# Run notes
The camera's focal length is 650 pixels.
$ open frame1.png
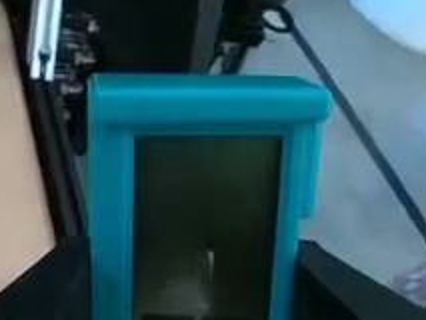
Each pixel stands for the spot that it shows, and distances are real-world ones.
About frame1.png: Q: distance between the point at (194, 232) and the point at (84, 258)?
The distance is about 1.7 centimeters.
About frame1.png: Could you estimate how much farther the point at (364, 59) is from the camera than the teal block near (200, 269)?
Roughly 289.9 centimeters.
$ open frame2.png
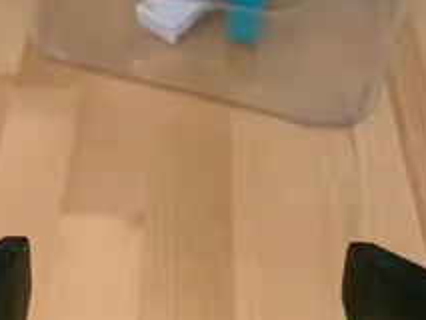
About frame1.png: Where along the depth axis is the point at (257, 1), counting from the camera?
I'd say 70.8 centimeters.
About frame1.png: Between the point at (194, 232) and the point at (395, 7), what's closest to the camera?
The point at (194, 232) is the nearer one.
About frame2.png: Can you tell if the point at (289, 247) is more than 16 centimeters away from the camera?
Yes.
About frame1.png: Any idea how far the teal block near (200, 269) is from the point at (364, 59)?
Approximately 301.1 centimeters.
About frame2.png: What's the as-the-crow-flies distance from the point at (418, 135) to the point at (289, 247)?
Looks like 10.4 centimeters.
